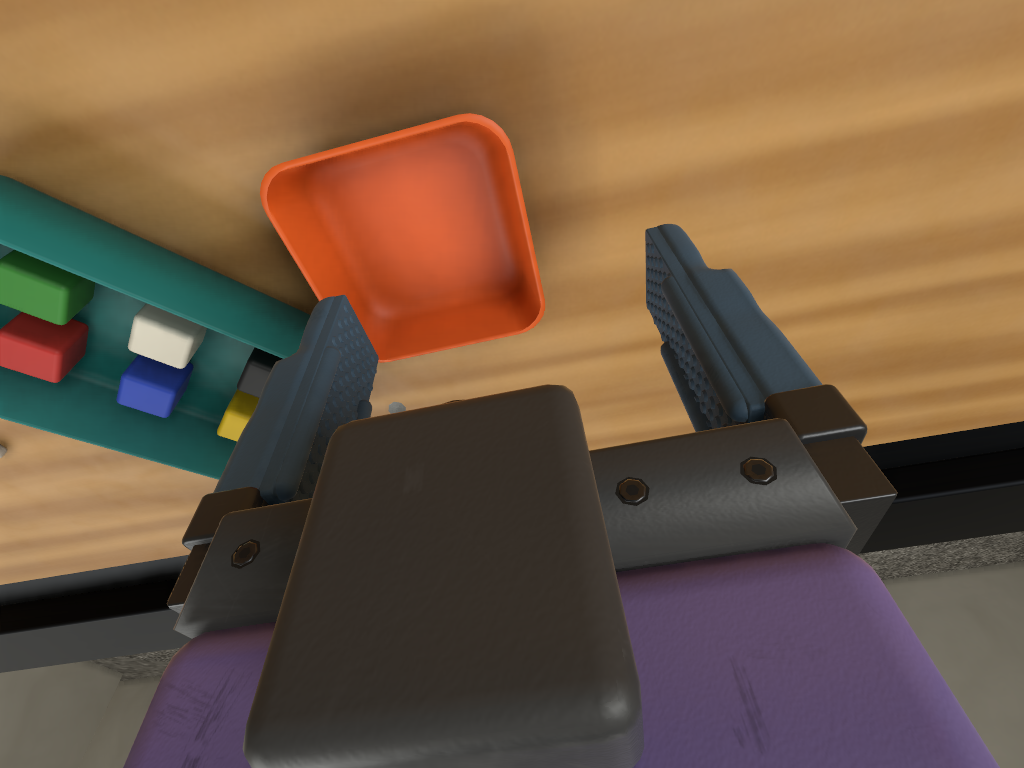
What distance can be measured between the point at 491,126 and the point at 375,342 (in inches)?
5.23

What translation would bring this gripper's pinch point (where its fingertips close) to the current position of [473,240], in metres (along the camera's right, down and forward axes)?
(-0.017, -0.048, 0.095)

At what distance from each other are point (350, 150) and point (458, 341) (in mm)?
106

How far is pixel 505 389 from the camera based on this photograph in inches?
13.09

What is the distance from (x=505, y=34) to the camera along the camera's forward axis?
0.193 m

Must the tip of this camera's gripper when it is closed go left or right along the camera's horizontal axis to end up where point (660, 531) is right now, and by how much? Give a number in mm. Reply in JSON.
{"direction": "right", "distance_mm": 24}

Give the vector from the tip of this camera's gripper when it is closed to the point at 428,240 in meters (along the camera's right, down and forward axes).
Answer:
(-0.040, -0.048, 0.094)

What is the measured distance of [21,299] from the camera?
0.229 metres

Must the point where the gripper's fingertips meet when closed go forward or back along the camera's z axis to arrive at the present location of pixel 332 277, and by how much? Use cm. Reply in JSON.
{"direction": "forward", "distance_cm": 8.6}

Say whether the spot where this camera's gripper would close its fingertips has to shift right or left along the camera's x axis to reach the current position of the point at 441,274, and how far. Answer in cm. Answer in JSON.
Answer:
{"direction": "left", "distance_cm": 3.6}

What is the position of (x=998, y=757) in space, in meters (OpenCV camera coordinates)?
(2.191, 1.682, 2.123)

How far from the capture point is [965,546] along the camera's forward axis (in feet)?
8.103

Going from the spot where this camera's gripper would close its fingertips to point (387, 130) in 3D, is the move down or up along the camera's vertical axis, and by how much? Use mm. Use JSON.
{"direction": "up", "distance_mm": 88}

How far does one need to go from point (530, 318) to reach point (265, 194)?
134 millimetres

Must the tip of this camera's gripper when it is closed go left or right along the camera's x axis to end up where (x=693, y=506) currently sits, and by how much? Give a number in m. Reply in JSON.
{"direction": "right", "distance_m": 0.029}

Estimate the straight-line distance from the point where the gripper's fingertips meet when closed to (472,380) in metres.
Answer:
0.173

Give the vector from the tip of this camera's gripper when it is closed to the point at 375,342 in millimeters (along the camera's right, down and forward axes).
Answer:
(-73, 5, 112)

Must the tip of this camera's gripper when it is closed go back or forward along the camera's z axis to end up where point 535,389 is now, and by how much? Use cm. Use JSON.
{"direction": "back", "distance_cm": 9.9}

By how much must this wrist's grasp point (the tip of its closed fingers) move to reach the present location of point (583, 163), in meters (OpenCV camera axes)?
(0.039, -0.079, 0.074)

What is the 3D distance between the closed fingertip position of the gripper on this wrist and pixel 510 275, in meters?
0.114
